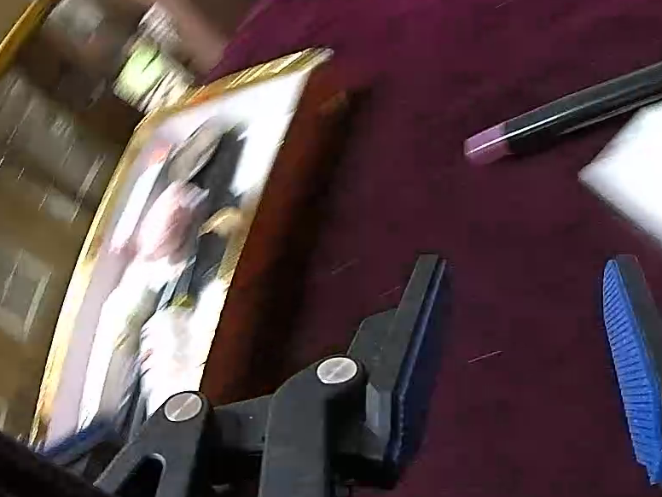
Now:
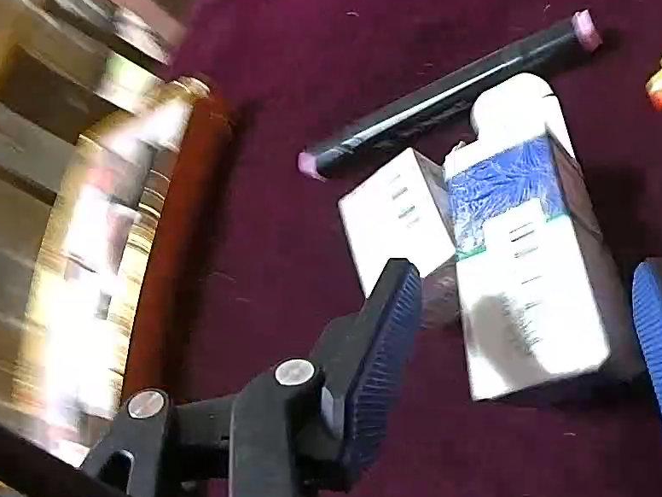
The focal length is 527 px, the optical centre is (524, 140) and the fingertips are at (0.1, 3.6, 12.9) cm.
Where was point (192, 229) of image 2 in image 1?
[297, 212]
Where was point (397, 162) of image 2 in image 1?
[645, 128]
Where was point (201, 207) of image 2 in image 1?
[310, 189]
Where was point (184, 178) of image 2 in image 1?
[293, 157]
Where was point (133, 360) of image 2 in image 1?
[218, 349]
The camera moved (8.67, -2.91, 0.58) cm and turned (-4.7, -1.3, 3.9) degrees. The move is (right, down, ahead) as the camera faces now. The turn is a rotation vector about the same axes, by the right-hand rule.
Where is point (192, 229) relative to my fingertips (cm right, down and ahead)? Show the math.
In image 1: (297, 212)
Lens distortion: too large to triangulate
Depth by eye ≈ 27.7 cm
Right of the camera ≈ -20.6 cm
Down from the camera ≈ 5.5 cm
Offset = (right, down, depth) - fingertips = (-20.6, 5.5, 27.7) - (0.1, 3.6, 12.9) = (-20.7, 1.9, 14.8) cm
Between the fingers? no
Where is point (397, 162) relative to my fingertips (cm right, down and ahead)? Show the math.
In image 1: (645, 128)
Lens distortion: small
Corrected for the turn = (645, 128) rotated by (4.7, 1.3, -3.9) degrees = (656, 76)
Shift in x = 656 - 397 = 259 px
Pixels from centre = 656 - 524 = 132 px
Depth = (focal length * move right - pixels from centre * move ahead) / shift = (527 * 8.67 - 132 * 0.58) / 259 = (4569.09 - 76.56) / 259 = 4492.53 / 259 = 17.3 cm
Right of the camera = (x - centre x) * depth / focal length = (397 - 524) * 17.3 / 527 = -4.2 cm
Down from the camera = (y - centre y) * depth / focal length = (162 - 140) * 17.3 / 527 = 0.7 cm
Offset = (right, down, depth) - fingertips = (-4.2, 0.7, 17.3) - (0.1, 3.6, 12.9) = (-4.3, -2.9, 4.4) cm
Between the fingers? no
